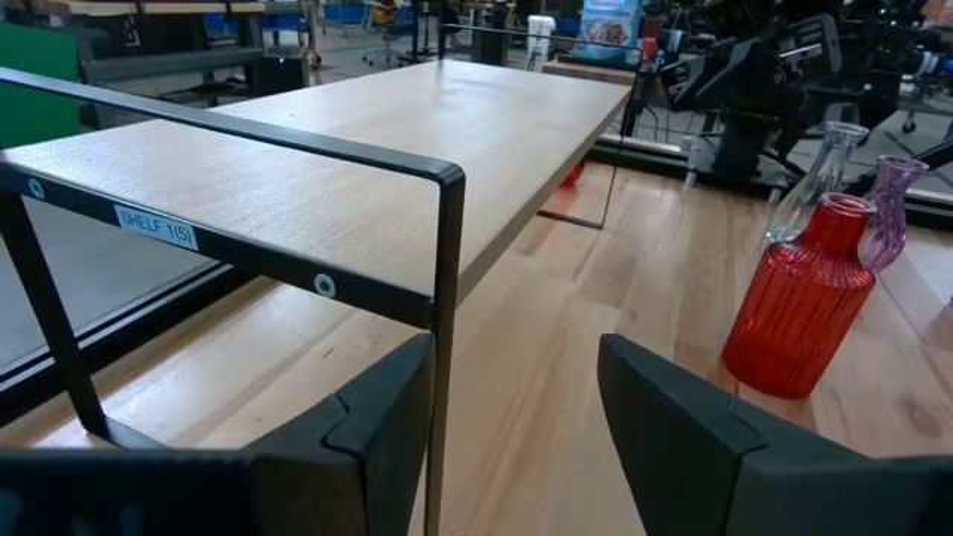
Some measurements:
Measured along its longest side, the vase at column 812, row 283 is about 130mm.
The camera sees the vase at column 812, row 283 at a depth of 278mm.
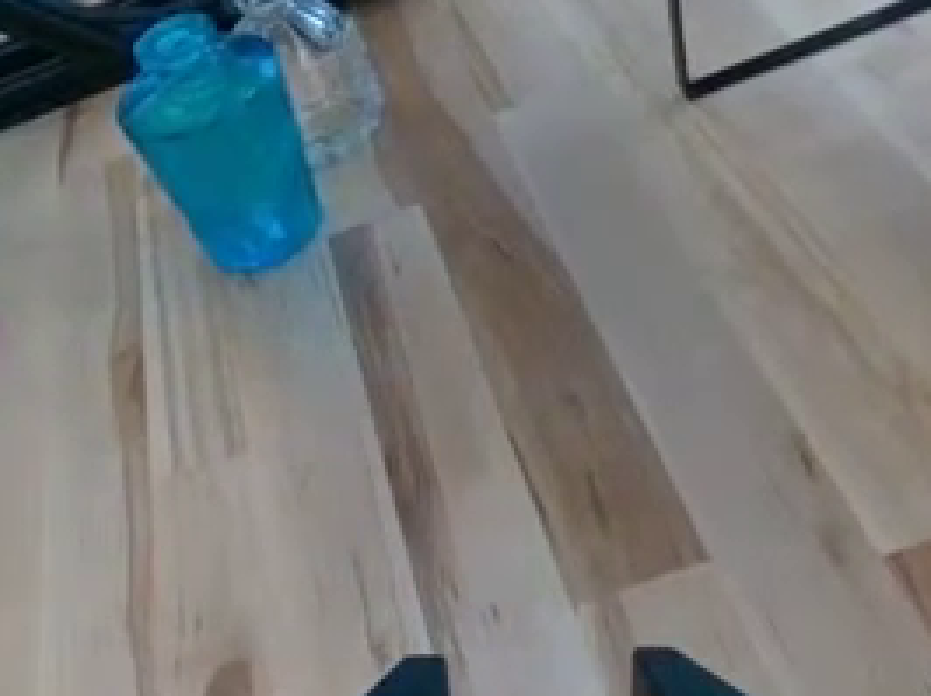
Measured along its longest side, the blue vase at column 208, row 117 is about 105mm.
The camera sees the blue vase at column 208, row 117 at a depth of 445mm.
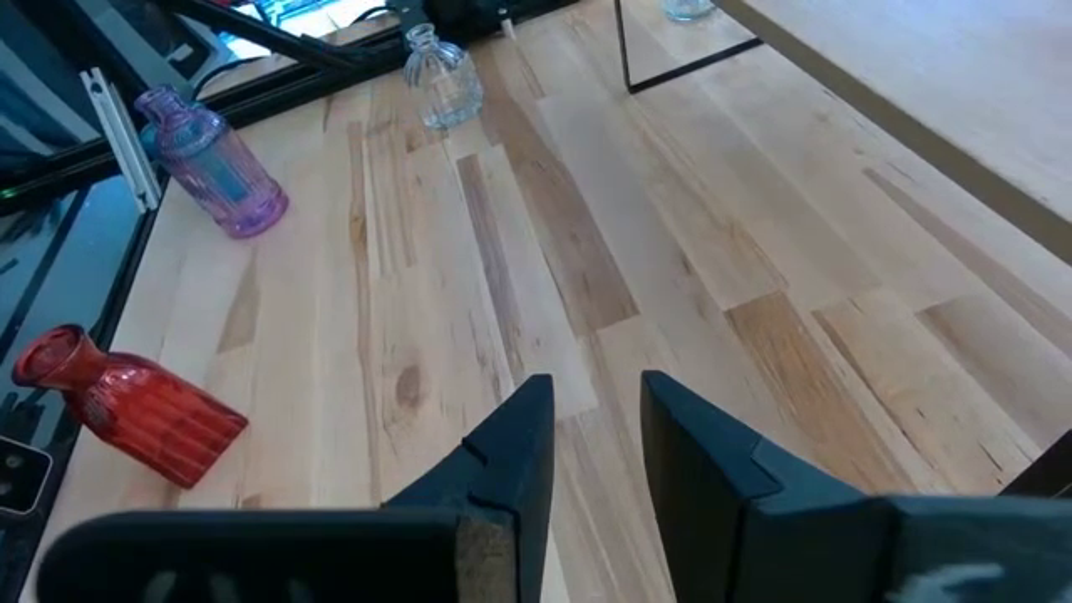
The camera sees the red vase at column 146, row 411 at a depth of 307mm.
